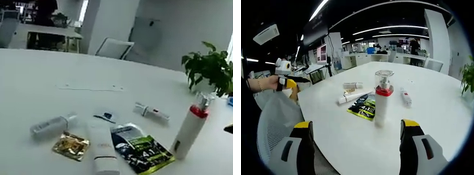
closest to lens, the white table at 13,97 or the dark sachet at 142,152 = The dark sachet
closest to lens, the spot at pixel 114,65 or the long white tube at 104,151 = The long white tube at 104,151
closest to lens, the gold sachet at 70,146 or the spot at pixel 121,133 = The gold sachet at 70,146
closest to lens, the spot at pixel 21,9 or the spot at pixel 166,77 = The spot at pixel 166,77
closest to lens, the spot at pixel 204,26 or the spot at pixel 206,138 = The spot at pixel 206,138
